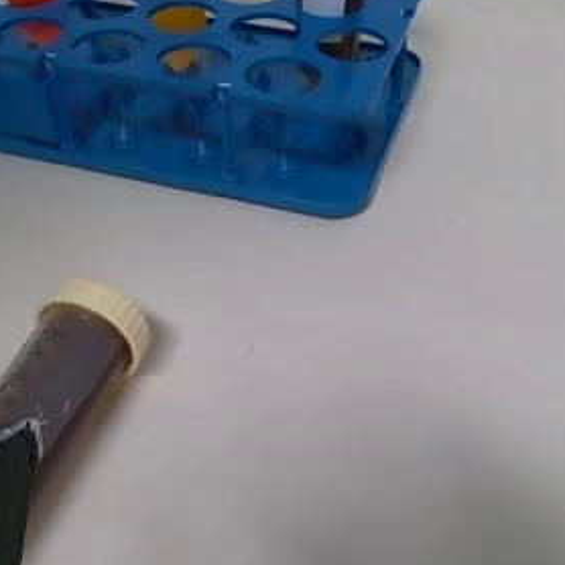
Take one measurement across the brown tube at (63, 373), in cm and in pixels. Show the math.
Real size ≈ 2.7 cm
Edges: (23, 348), (100, 397)
Size in pixels = √((100 − 23)² + (397 − 348)²) = 91 px
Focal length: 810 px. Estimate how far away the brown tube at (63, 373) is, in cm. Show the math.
Distance from the camera = focal length × real size ÷ size in pixels = 810 × 2.7 ÷ 91 = 24.0 cm
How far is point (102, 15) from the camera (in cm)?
34.1
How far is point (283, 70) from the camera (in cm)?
29.8
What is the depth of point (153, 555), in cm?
20.7
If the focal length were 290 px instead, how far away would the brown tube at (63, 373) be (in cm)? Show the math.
Distance from the camera = focal length × real size ÷ size in pixels = 290 × 2.7 ÷ 91 = 8.6 cm
